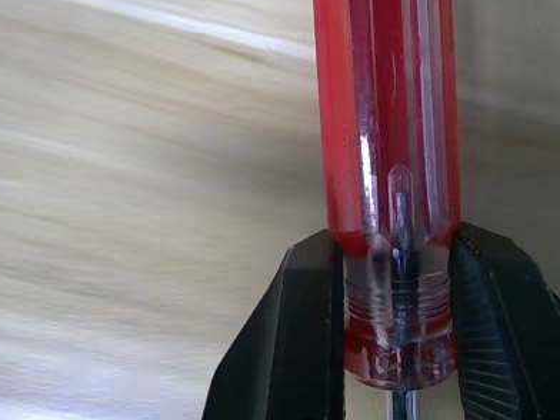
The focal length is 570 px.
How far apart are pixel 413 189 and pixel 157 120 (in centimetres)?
5.4

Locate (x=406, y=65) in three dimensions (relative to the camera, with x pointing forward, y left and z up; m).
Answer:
(0.081, -0.019, 0.021)

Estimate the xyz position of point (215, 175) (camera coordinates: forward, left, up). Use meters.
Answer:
(0.112, 0.012, 0.007)

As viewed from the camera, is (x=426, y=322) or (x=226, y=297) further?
(x=226, y=297)

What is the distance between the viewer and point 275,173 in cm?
11.2

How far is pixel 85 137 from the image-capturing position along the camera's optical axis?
11.4 centimetres

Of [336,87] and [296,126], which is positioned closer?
[336,87]

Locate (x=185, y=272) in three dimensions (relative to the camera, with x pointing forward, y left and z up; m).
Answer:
(0.113, 0.018, -0.012)

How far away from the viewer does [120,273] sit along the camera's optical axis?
4.44 inches

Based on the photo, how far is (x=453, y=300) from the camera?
8.8 centimetres

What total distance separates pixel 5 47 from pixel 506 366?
107 mm

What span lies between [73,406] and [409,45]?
9.1 centimetres

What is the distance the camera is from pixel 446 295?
90 millimetres

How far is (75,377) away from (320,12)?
0.082 metres

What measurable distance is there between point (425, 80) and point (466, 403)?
1.94 inches

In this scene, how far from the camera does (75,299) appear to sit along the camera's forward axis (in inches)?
4.45

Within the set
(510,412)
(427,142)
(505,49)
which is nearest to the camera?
(510,412)

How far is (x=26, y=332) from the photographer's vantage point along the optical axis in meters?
0.113

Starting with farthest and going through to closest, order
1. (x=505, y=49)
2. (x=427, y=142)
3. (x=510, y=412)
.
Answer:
1. (x=505, y=49)
2. (x=427, y=142)
3. (x=510, y=412)

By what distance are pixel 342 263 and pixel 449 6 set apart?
43 millimetres

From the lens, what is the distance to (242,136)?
112mm

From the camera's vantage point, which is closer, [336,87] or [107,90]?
[336,87]

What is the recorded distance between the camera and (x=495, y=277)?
2.89 inches
